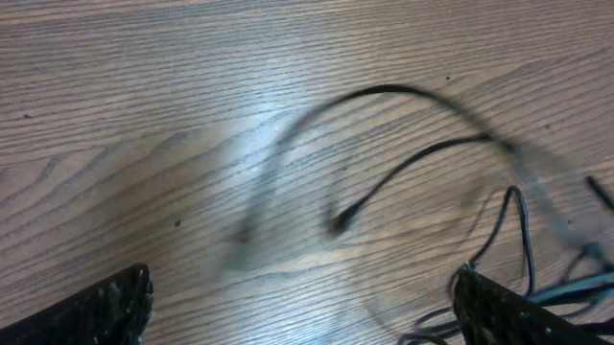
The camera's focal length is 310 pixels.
From the camera, how far is pixel (x=414, y=182) in centimeters? Digits only.

28.4

From the camera's viewpoint, is pixel (x=388, y=227) closer in than pixel (x=117, y=75)? (yes/no)

no

For pixel (x=47, y=222) and pixel (x=399, y=98), which is farther from the camera?

pixel (x=399, y=98)

